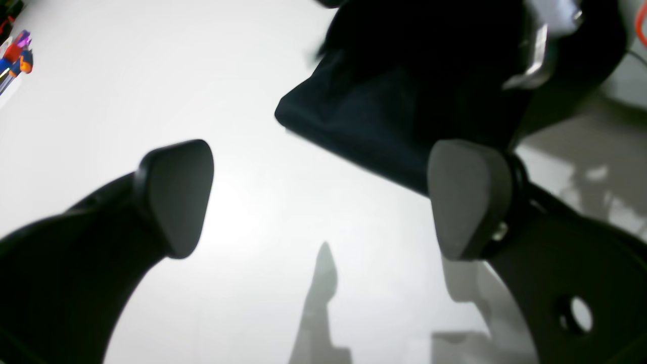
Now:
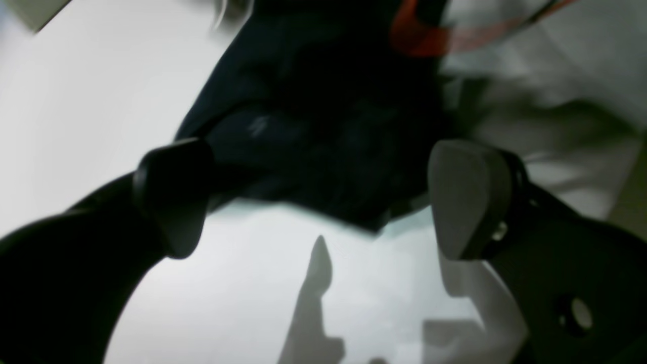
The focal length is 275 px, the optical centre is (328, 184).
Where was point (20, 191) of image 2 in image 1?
[106, 147]
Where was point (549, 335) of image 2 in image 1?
on the gripper
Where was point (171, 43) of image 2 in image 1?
[248, 13]
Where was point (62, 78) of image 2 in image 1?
[144, 44]
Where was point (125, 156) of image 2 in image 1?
[201, 121]
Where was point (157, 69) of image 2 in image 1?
[234, 38]
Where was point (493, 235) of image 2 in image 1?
on the gripper
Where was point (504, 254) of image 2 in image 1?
on the gripper
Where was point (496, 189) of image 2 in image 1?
on the gripper
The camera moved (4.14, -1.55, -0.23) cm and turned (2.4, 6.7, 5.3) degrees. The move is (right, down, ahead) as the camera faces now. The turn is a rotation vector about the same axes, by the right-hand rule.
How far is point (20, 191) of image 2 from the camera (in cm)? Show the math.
In image 1: (106, 147)
Lens distortion: too large to triangulate
Depth ~ 36.3 cm
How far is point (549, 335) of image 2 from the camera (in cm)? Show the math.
In image 1: it moves with the camera, so can't triangulate
Depth ~ 5.8 cm
